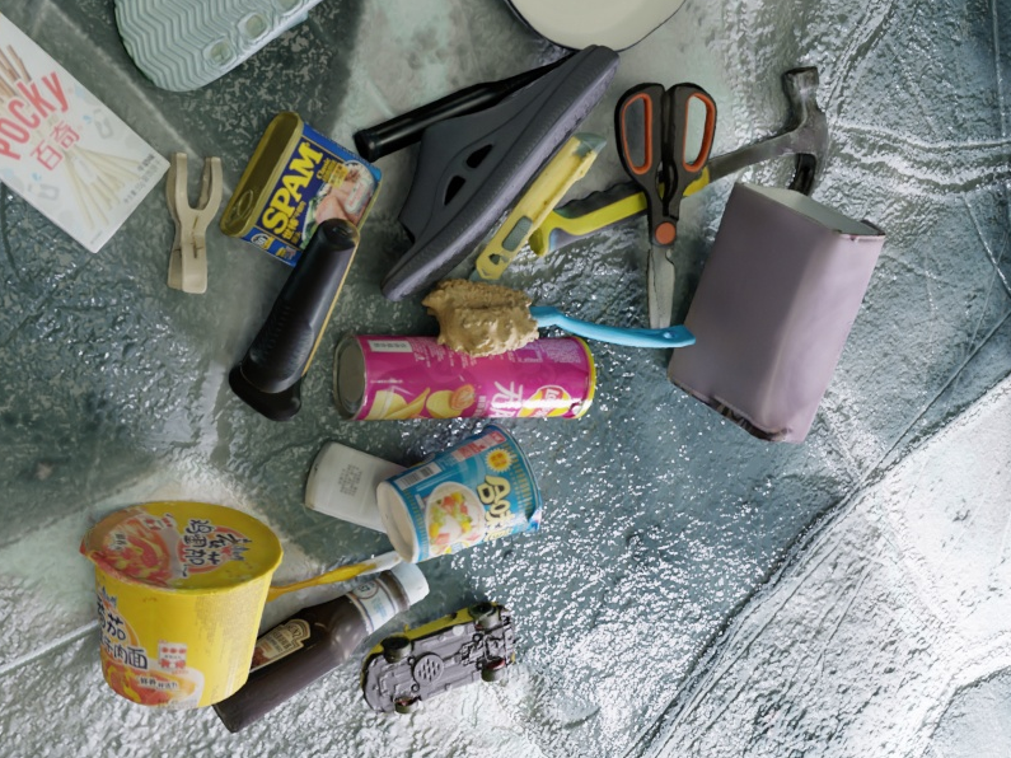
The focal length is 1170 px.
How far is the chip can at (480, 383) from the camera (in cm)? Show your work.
Opposite edges: (334, 376), (596, 376)
Actual span parallel to the image plane ≈ 21.5 cm
Span in the image = 596 − 334 = 262 px
Depth = focal length × actual span ÷ span in the image = 1170 × 21.5 ÷ 262 = 96.0 cm
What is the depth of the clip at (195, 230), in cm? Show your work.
Opposite edges: (186, 154), (186, 293)
Actual span parallel to the image plane ≈ 10.0 cm
Span in the image = 293 − 154 = 139 px
Depth = focal length × actual span ÷ span in the image = 1170 × 10.0 ÷ 139 = 84.2 cm
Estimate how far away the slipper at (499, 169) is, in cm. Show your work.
Opposite edges: (361, 149), (614, 51)
Actual span parallel to the image plane ≈ 21.4 cm
Span in the image = √((614 − 361)² + (149 − 51)²) = 271 px
Depth = focal length × actual span ÷ span in the image = 1170 × 21.4 ÷ 271 = 92.4 cm
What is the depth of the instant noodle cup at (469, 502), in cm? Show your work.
Opposite edges: (381, 520), (531, 471)
Actual span parallel to the image plane ≈ 12.8 cm
Span in the image = √((531 − 381)² + (520 − 471)²) = 158 px
Depth = focal length × actual span ÷ span in the image = 1170 × 12.8 ÷ 158 = 94.8 cm
